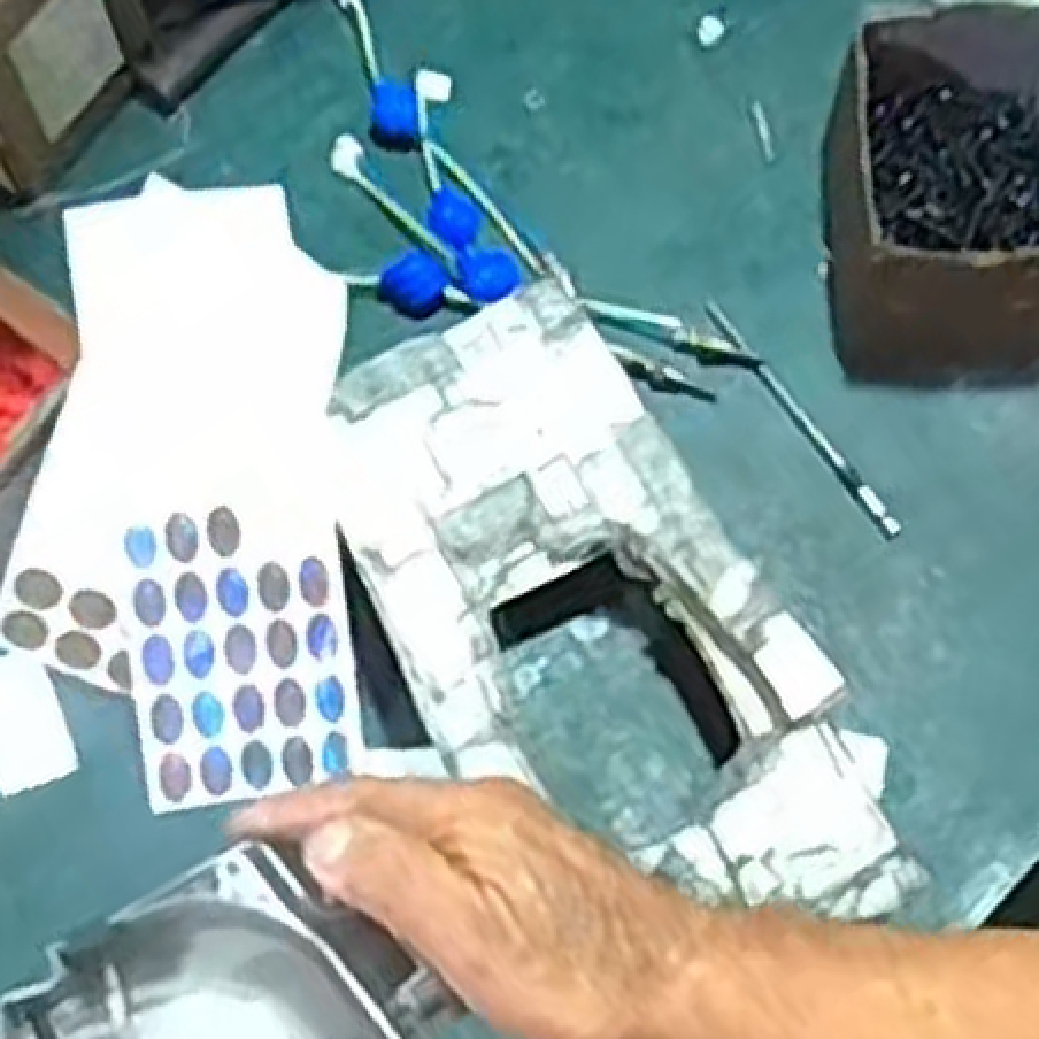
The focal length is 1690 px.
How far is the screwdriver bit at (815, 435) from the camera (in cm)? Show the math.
Endpoints: (705, 307), (897, 536)
Actual span ≈ 14.1 cm
Span in pixels = √((897 − 705)² + (536 − 307)²) = 299 px
Depth = focal length × actual span ÷ span in pixels = 1690 × 14.1 ÷ 299 = 79.7 cm
